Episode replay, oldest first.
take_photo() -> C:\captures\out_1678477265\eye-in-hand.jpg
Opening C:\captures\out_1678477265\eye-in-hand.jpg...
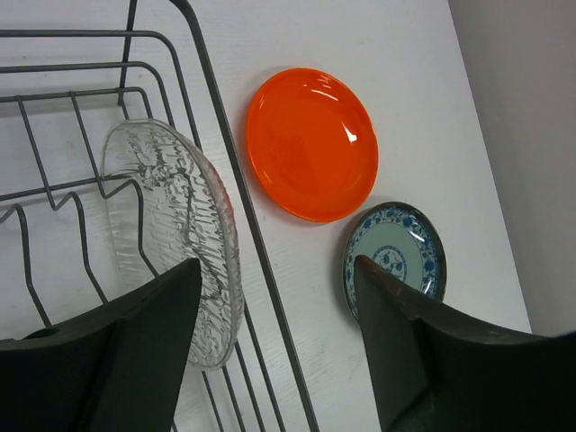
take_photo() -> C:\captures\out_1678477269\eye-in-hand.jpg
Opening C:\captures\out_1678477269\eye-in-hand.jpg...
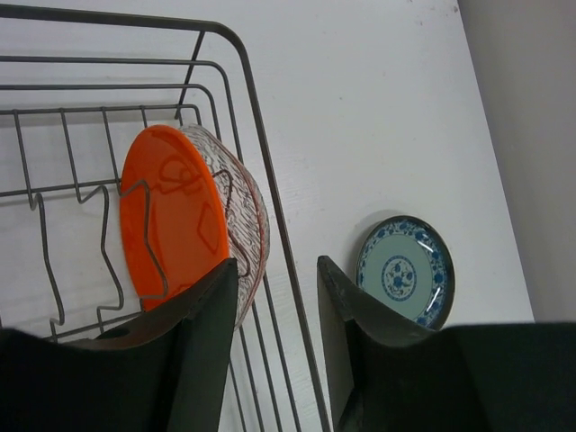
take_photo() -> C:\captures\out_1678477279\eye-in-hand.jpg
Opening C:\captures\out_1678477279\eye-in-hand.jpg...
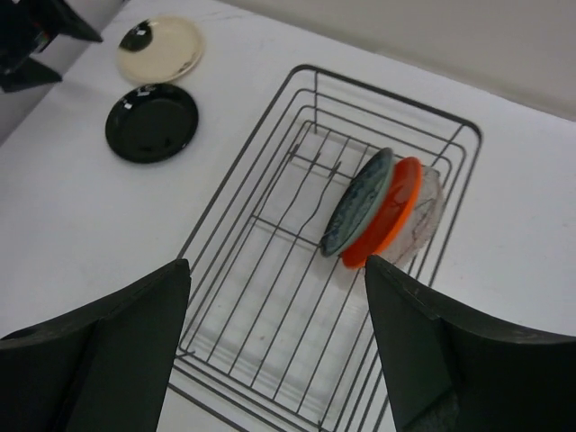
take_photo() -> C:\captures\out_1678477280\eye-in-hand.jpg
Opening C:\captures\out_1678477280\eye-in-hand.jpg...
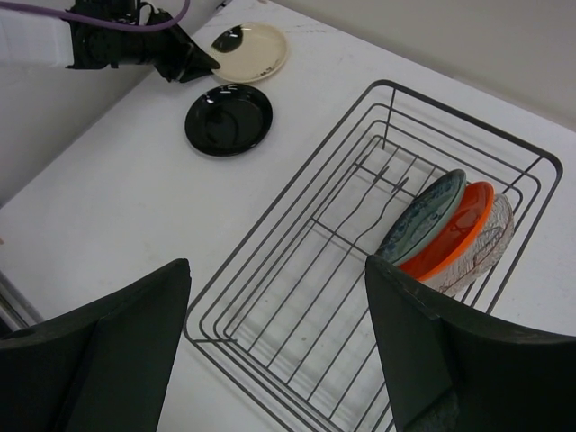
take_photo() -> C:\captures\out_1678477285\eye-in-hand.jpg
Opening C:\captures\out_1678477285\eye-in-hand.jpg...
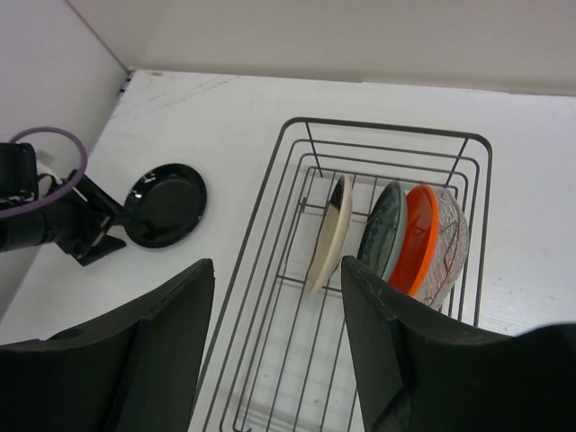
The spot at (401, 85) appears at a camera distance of 22.9 inches.
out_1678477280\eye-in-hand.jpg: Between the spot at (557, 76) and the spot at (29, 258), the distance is 32.8 inches.
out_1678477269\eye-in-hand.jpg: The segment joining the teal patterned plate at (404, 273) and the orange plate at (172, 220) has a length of 11.8 inches.
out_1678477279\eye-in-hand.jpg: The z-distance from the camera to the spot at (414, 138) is 21.3 inches.
